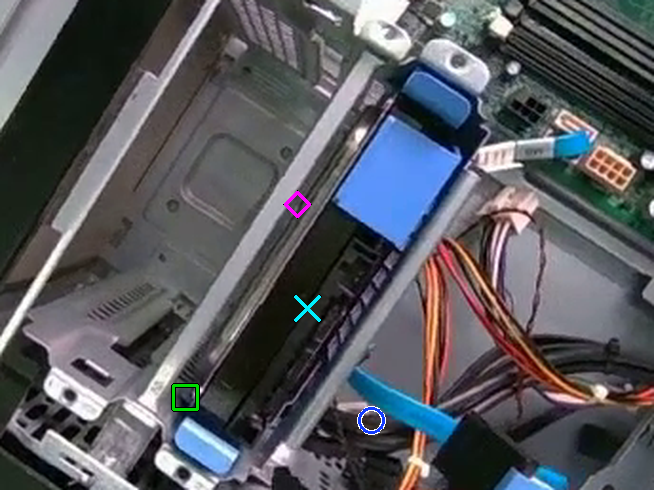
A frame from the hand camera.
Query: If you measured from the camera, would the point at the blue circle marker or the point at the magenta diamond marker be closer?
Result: The point at the magenta diamond marker
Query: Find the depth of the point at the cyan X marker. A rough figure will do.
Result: About 8 in
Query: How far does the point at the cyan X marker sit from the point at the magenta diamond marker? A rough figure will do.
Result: About 1 in
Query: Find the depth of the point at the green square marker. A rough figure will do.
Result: About 8 in
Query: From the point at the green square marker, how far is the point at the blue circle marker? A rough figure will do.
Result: About 4 in
